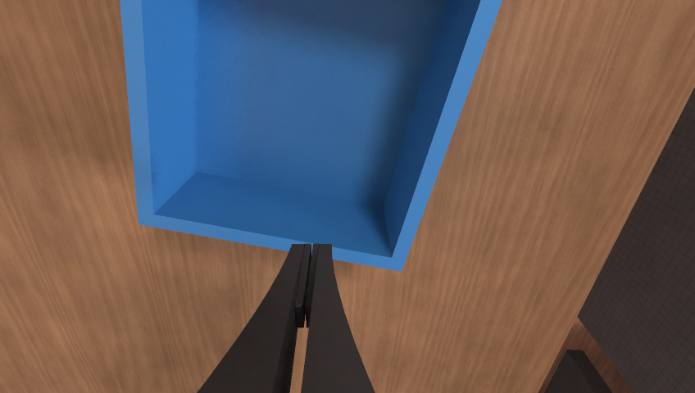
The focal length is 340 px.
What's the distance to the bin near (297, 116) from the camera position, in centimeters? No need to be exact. 20
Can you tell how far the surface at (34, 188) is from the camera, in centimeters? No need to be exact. 23
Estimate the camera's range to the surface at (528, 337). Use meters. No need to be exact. 0.29
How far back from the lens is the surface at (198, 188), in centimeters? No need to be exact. 20
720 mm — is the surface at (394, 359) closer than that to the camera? yes
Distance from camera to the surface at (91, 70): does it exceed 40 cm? no
